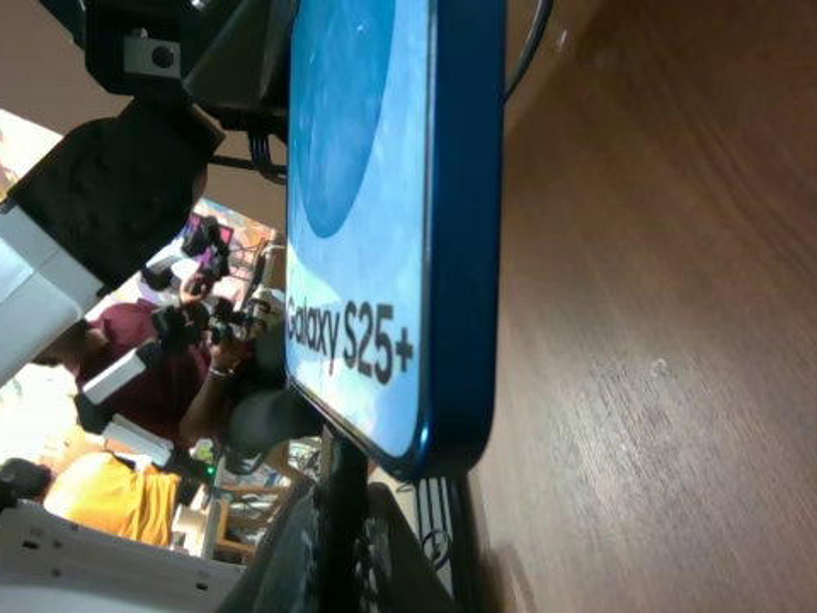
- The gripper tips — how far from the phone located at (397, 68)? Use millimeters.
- about 70 millimeters
